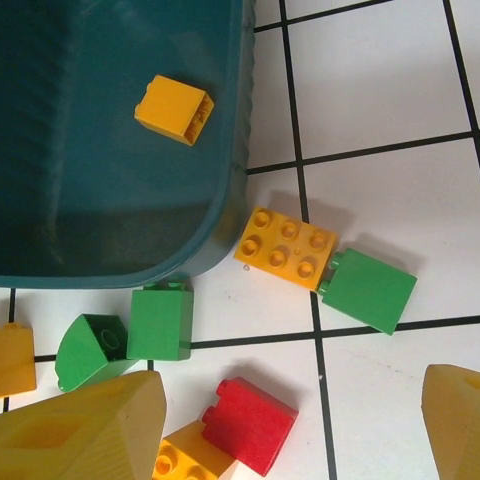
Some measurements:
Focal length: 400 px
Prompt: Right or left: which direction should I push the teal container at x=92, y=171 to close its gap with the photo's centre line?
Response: Right

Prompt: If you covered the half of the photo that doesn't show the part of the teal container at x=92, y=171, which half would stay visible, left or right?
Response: Left

